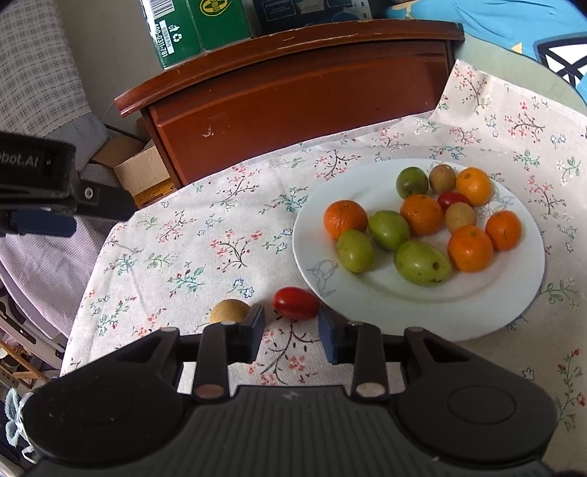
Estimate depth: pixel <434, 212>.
about 17.7cm

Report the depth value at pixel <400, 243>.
about 17.4cm

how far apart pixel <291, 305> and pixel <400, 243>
about 8.4cm

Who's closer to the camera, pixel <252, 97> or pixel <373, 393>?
pixel <373, 393>

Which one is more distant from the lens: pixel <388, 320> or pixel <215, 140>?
pixel <215, 140>

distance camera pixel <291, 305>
about 15.8cm

